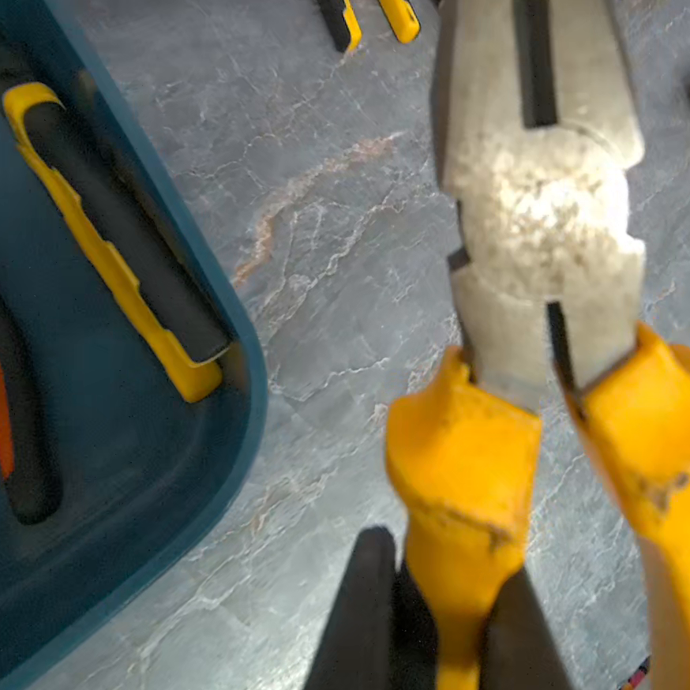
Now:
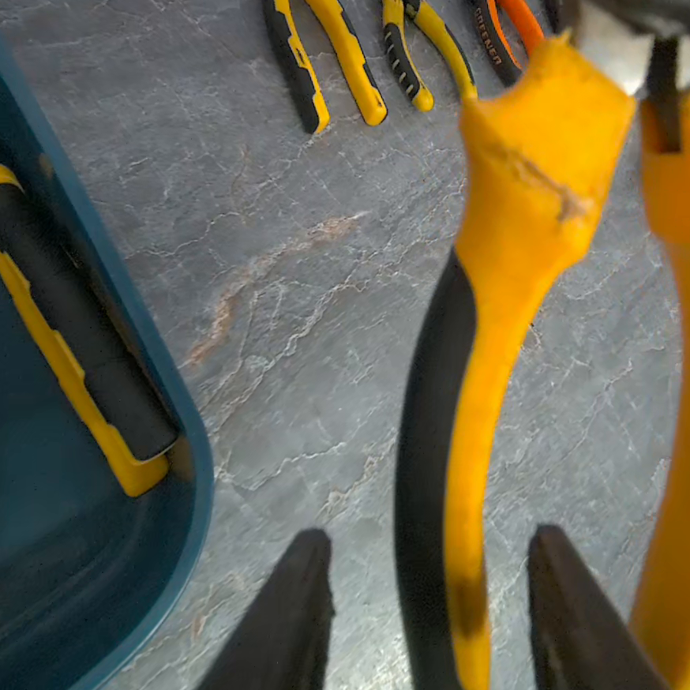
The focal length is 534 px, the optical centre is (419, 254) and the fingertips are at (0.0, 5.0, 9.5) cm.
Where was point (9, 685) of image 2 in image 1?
[92, 567]
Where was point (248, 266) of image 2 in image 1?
[286, 187]
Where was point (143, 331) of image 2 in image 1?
[192, 242]
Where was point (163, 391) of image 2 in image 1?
[214, 299]
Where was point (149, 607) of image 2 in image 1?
[209, 502]
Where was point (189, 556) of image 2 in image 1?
[245, 461]
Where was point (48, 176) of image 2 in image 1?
[90, 93]
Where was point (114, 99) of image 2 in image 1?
[145, 20]
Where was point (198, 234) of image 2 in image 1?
[236, 156]
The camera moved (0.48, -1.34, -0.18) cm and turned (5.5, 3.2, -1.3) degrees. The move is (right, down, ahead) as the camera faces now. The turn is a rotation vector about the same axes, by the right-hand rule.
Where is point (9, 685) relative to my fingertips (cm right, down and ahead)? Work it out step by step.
Match in image 1: (92, 567)
Lens distortion: small, but non-square pixels can throw off triangulation
Depth ≈ 17.6 cm
Right of the camera ≈ -13.6 cm
Down from the camera ≈ 13.4 cm
From the fingertips = (right, down, depth) - fingertips = (-13.6, 13.4, 17.6) - (0.0, 5.0, 9.5) = (-13.6, 8.4, 8.1) cm
If I closed now, would that point be between the fingertips? no
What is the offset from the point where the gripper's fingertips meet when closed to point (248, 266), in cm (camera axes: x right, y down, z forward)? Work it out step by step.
Match in image 1: (286, 187)
Lens distortion: small, but non-square pixels can throw off triangulation
Depth ≈ 26.9 cm
Right of the camera = (x - centre x) × depth / focal length = (248 - 419) × 26.9 / 534 = -8.6 cm
Down from the camera = (y - centre y) × depth / focal length = (266 - 254) × 26.9 / 534 = 0.6 cm
From the fingertips = (right, down, depth) - fingertips = (-8.6, 0.6, 26.9) - (0.0, 5.0, 9.5) = (-8.6, -4.4, 17.4) cm
If I closed now, would that point be between the fingertips? no
